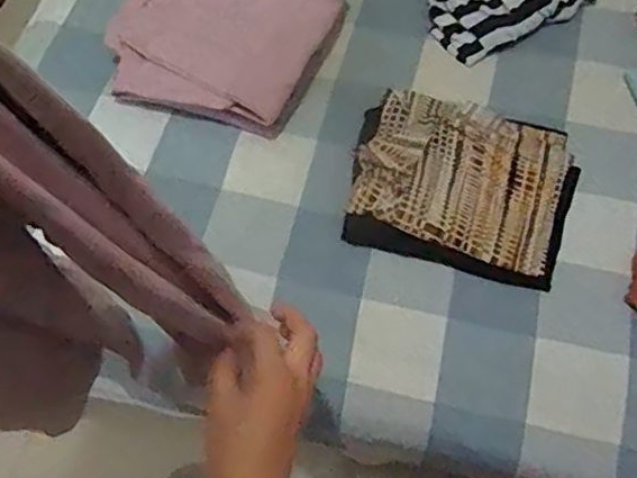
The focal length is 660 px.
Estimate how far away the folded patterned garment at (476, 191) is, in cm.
80.9
